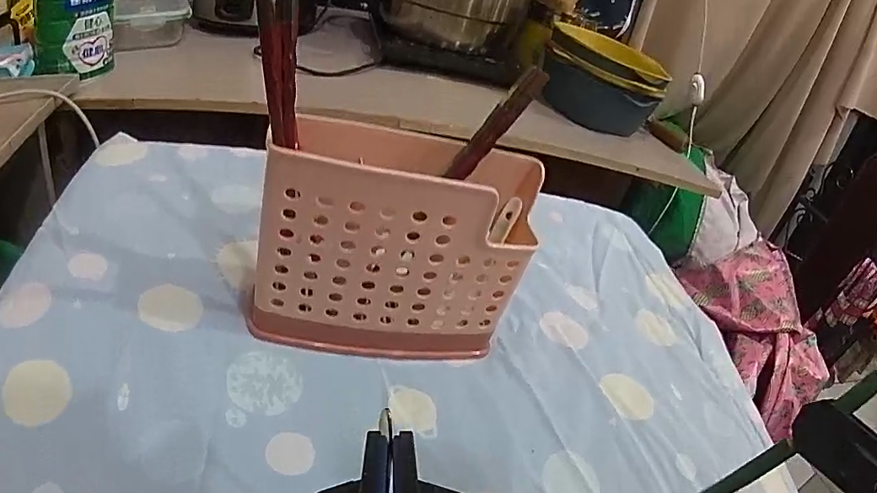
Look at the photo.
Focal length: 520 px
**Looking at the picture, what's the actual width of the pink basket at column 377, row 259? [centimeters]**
17.8 centimeters.

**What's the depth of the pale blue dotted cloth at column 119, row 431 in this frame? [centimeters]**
28.2 centimeters.

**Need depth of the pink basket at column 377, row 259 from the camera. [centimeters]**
32.3 centimeters.

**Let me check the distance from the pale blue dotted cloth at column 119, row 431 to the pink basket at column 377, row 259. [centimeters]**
19.5 centimeters.

